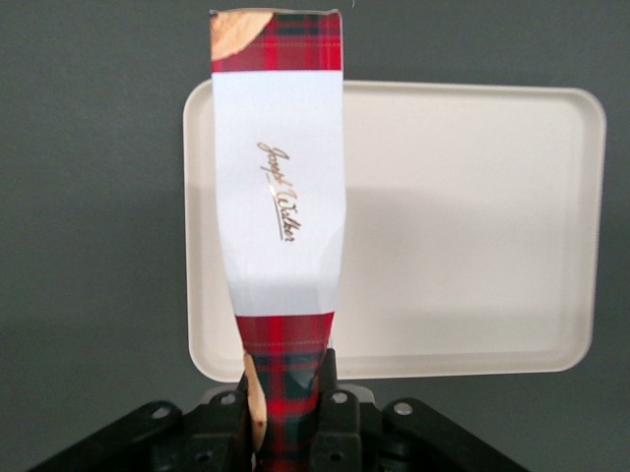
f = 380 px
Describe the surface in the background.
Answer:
It is a plain, dark grey surface.
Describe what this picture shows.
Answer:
A black robotic gripper holds a red tartan and white package with gold script lettering over a cream rectangular tray on a dark grey surface.
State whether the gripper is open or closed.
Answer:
Closed around a package.
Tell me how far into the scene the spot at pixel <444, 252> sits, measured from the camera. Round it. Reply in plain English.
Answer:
Roughly 37 cm from the viewpoint.
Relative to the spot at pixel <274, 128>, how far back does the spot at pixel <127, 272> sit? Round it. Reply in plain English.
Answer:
I'd say 24 cm.
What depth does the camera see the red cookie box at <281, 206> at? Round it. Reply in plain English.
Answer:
Roughly 11 cm.
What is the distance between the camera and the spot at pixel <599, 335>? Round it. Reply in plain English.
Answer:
About 39 cm.
